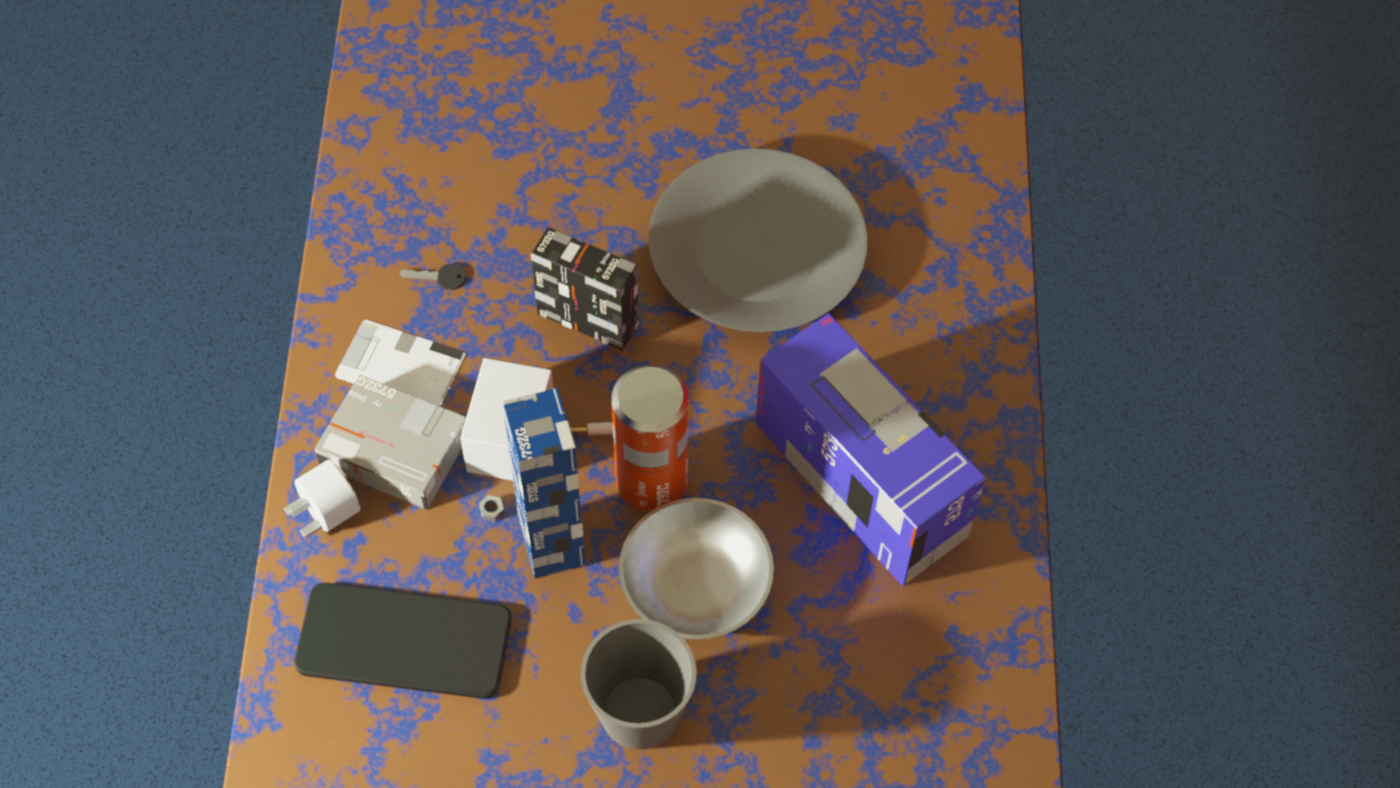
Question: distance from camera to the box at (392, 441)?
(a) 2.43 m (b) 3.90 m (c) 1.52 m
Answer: (c) 1.52 m

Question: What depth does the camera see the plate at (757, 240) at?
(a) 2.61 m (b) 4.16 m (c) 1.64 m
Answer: (c) 1.64 m

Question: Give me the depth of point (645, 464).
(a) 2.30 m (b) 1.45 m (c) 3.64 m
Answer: (b) 1.45 m

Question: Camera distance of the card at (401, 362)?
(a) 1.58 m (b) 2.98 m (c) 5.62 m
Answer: (a) 1.58 m

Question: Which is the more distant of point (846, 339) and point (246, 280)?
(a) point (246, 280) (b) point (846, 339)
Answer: (a) point (246, 280)

